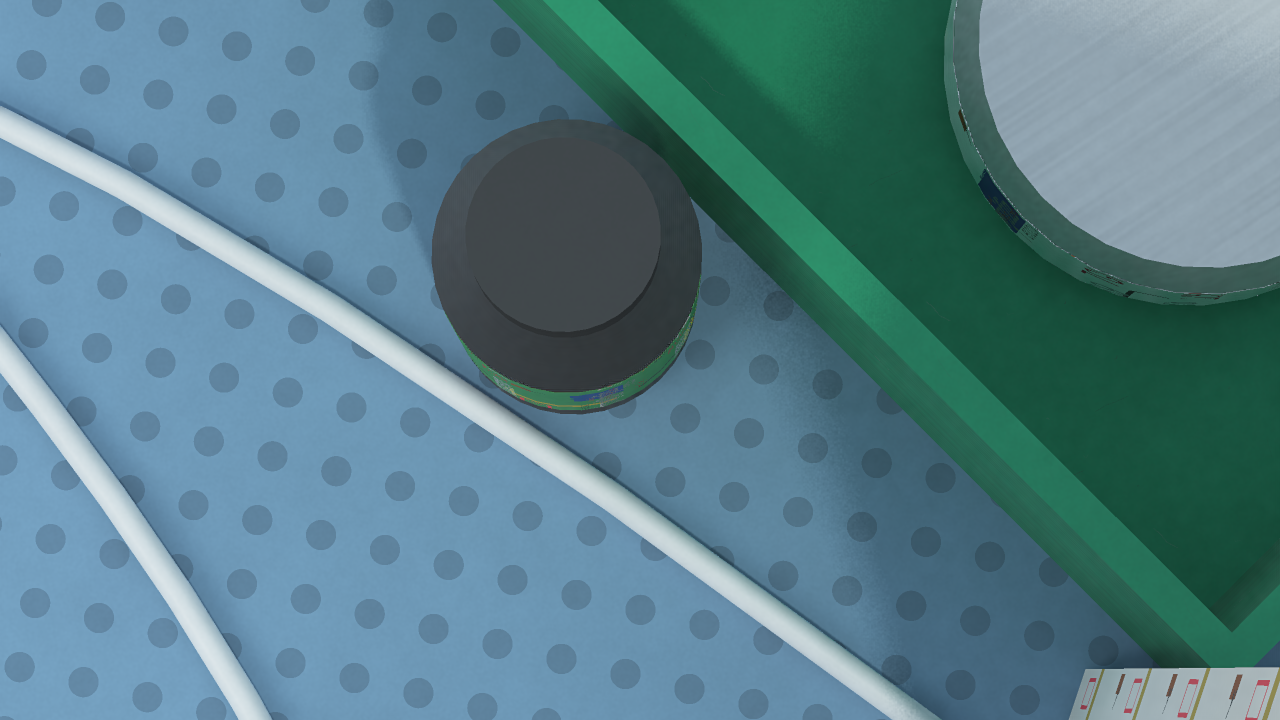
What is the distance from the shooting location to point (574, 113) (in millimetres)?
847

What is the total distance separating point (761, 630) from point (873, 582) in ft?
0.070

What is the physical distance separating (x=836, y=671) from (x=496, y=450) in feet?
0.233

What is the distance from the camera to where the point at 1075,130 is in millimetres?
808

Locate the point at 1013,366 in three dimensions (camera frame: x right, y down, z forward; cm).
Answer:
(6.5, 0.1, 84.1)

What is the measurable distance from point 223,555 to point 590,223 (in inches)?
5.40

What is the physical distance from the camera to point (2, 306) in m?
0.845

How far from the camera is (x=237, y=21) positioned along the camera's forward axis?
0.848 m

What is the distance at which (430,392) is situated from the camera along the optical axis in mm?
841

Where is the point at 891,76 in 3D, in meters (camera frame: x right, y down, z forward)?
(0.044, -0.050, 0.844)

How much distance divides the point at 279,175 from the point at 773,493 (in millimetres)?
104

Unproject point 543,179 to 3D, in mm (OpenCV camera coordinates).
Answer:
(-15, -28, 735)

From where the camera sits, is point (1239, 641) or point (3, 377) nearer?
point (1239, 641)

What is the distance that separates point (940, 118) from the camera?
84.4cm

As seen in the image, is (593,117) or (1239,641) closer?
(1239,641)

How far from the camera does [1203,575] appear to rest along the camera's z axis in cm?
83.8

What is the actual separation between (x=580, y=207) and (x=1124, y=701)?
116 millimetres

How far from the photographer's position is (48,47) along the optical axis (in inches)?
33.38

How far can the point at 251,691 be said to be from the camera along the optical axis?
0.836 meters
